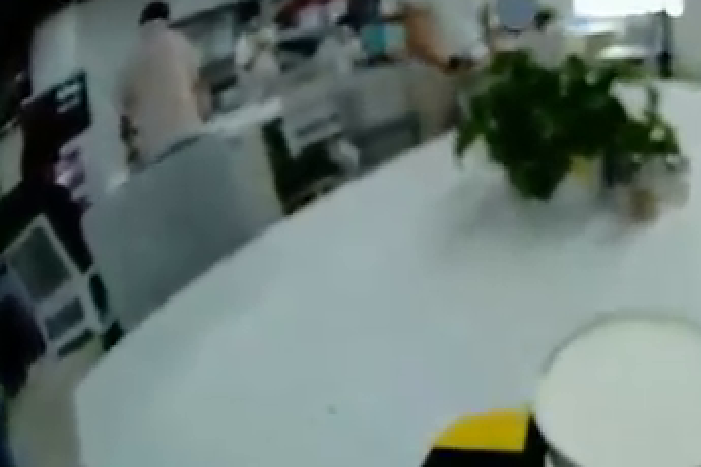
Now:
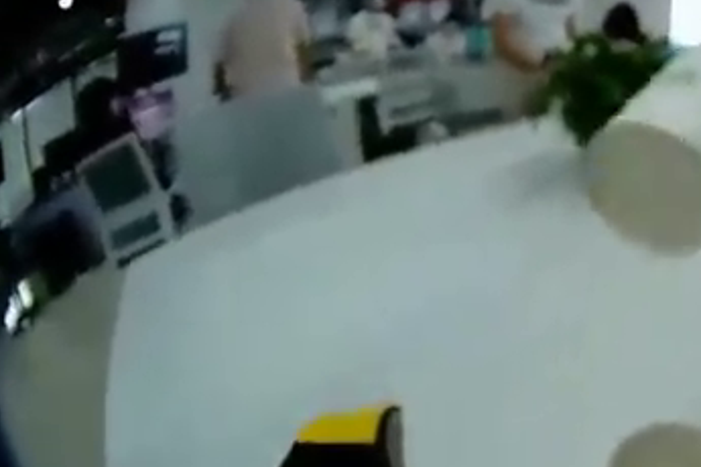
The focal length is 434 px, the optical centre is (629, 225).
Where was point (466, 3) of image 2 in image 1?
[365, 1]
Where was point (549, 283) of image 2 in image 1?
[518, 373]
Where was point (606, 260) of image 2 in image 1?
[572, 331]
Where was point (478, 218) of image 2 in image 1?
[417, 288]
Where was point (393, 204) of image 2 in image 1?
[320, 278]
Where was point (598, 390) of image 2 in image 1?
out of view
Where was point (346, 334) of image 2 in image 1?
out of view
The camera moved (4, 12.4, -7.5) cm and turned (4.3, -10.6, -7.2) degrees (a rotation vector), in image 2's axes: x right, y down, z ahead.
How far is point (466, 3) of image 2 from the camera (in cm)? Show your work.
Same point in image 1: (365, 1)
Lens distortion: too large to triangulate
Depth ≈ 367.6 cm
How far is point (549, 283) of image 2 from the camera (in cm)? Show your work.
Same point in image 1: (518, 373)
Lens distortion: too large to triangulate
Depth ≈ 56.3 cm
